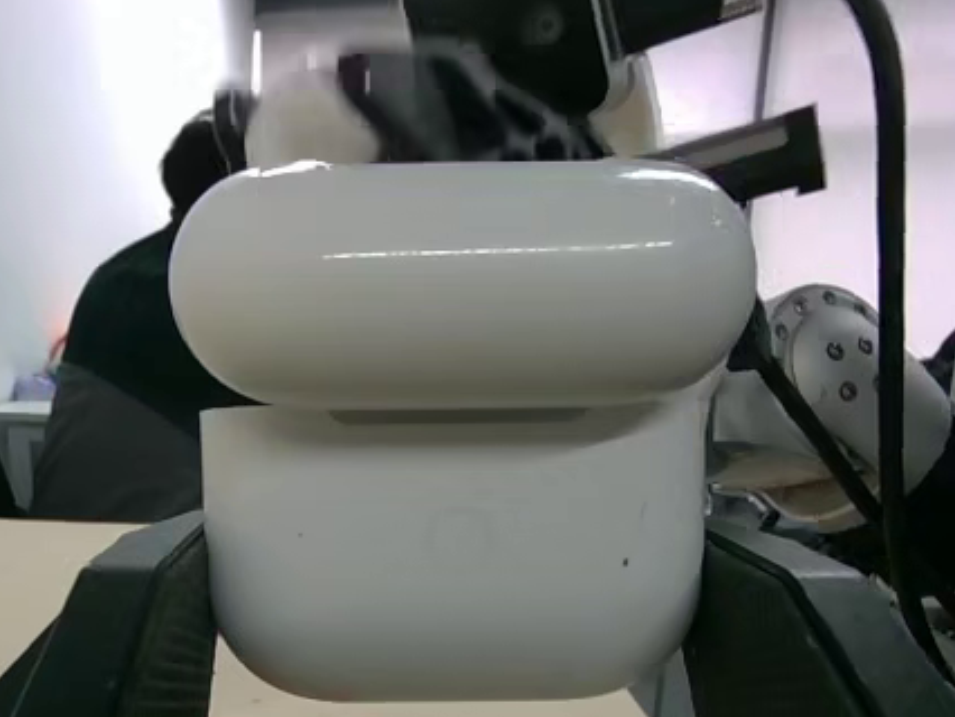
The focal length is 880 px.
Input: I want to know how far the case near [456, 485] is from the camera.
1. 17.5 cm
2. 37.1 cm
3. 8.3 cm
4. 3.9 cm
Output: 3
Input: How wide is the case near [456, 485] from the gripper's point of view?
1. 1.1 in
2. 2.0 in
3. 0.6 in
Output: 2
